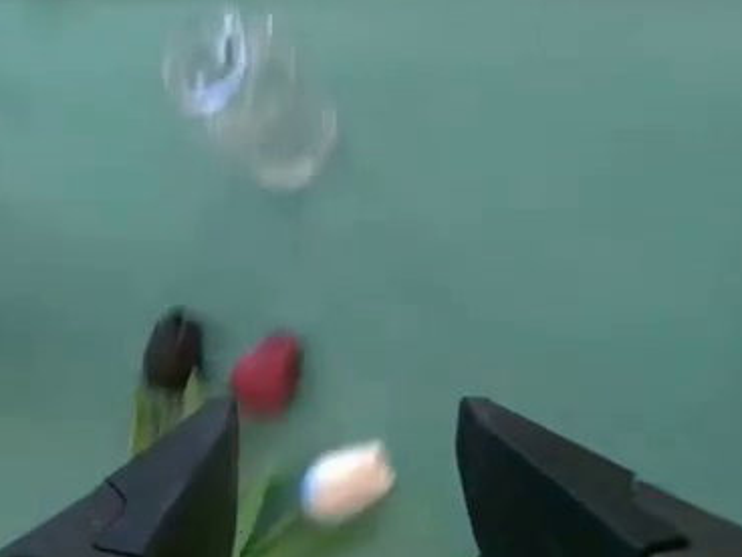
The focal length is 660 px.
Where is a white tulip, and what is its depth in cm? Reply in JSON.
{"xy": [347, 479], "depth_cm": 31.7}
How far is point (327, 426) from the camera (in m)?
0.355
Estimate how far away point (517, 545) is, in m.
0.084
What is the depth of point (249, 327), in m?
0.387
